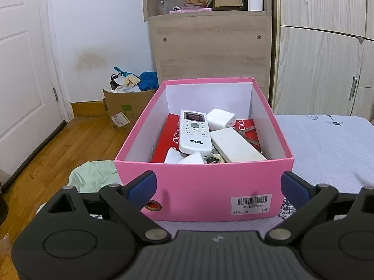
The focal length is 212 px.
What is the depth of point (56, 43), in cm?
105.3
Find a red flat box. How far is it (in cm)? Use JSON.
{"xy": [169, 138], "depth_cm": 40.0}
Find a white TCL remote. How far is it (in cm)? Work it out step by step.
Location: (193, 131)
Opposite edges: (179, 133), (209, 133)
Apparent size = 209 - 179 = 30 px
Physical size ~ 5.5 cm
Depth = focal length * physical size / apparent size = 212 * 5.5 / 30 = 38.9 cm
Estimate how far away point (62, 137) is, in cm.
108.3
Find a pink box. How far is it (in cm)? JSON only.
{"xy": [203, 190], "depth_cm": 22.9}
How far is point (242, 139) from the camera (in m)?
0.374
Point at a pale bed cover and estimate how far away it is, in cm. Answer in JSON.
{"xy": [336, 148], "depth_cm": 39.6}
